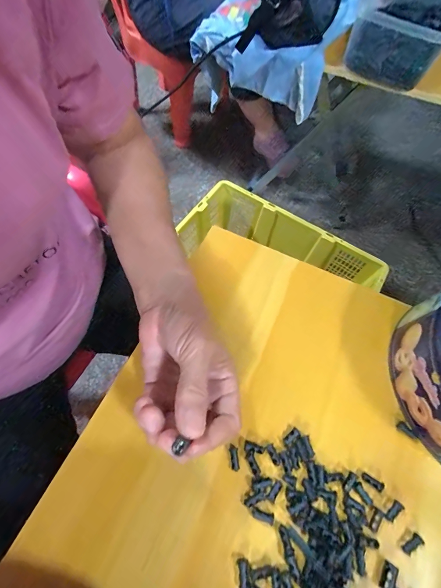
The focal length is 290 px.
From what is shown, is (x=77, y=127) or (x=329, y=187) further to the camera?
(x=329, y=187)

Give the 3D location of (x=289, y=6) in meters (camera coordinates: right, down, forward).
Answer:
(0.157, -0.653, 0.651)

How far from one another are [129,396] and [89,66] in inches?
10.17

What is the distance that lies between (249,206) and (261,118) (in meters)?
0.51

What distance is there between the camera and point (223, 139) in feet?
4.03

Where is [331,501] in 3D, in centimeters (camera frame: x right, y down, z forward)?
(8.7, 16.2, 23.7)

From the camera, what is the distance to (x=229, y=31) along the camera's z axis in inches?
21.43

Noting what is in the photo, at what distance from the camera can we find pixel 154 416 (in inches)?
7.60

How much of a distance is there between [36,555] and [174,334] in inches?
7.13

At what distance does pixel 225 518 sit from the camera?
9.11 inches

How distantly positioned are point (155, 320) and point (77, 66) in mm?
190

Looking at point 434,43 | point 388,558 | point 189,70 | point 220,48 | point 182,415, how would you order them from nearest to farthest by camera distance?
1. point 182,415
2. point 388,558
3. point 434,43
4. point 220,48
5. point 189,70

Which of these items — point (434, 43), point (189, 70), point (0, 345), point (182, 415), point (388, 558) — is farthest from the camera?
point (189, 70)

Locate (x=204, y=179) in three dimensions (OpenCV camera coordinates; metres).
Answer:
(-0.067, -0.460, 1.164)

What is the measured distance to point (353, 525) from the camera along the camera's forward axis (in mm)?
231

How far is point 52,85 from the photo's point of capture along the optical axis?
7.59 inches

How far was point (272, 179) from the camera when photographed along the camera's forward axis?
3.852 ft

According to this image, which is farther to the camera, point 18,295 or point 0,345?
point 0,345

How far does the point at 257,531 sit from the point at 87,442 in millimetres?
152

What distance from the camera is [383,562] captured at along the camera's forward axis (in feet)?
0.73

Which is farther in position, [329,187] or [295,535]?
[329,187]

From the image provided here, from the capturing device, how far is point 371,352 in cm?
29.1

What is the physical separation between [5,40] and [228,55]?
54.2 cm
